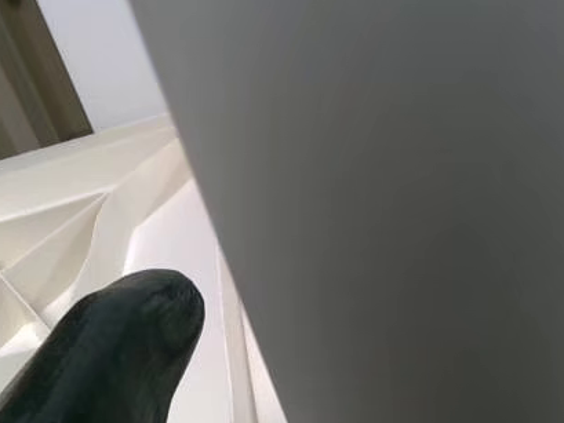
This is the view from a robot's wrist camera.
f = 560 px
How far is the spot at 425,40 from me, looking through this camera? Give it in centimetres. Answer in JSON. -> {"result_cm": 4.5}
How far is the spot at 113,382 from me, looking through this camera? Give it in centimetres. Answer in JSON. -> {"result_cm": 6.9}
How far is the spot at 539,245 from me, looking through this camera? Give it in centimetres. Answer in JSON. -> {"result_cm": 5.1}
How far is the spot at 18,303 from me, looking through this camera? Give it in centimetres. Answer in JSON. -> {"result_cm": 27.2}
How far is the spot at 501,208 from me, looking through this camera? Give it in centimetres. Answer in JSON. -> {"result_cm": 4.9}
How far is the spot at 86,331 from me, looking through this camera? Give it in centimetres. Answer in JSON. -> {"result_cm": 7.3}
